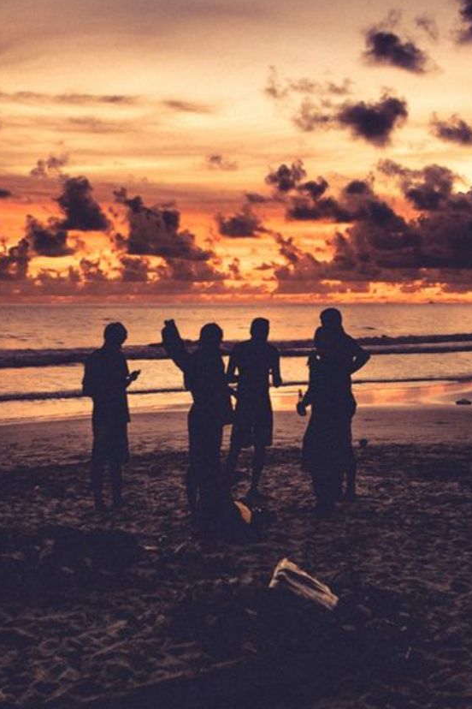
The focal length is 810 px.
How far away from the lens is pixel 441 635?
5.87 m

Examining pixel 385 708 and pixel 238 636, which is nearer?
pixel 385 708

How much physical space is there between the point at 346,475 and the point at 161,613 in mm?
4262

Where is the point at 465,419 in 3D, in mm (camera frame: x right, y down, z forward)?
(5482, 1549, 19251)

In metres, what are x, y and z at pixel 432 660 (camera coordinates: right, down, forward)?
(1.34, 2.09, 5.46)

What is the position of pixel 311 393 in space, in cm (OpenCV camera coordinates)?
(90, 47, 956)

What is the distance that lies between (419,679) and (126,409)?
217 inches

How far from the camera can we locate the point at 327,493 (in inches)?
374

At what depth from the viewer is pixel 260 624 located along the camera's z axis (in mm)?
5839

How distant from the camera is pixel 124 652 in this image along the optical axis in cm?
564

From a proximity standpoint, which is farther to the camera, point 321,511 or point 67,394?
point 67,394

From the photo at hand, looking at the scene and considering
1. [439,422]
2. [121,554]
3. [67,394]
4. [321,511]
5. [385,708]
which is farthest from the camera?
[67,394]

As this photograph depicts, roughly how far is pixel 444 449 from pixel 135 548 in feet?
26.9

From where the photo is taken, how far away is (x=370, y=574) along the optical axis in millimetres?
7305

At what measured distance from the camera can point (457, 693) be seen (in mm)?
4991

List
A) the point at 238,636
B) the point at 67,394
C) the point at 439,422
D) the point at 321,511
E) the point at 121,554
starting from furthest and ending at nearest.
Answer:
the point at 67,394 → the point at 439,422 → the point at 321,511 → the point at 121,554 → the point at 238,636

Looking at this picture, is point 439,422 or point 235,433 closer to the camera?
point 235,433

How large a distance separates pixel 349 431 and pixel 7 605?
4692mm

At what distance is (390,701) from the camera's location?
16.1ft

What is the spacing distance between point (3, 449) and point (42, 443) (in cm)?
90

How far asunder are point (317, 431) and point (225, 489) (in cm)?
141

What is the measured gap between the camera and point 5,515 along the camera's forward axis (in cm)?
985

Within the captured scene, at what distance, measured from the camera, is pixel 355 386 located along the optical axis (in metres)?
30.1
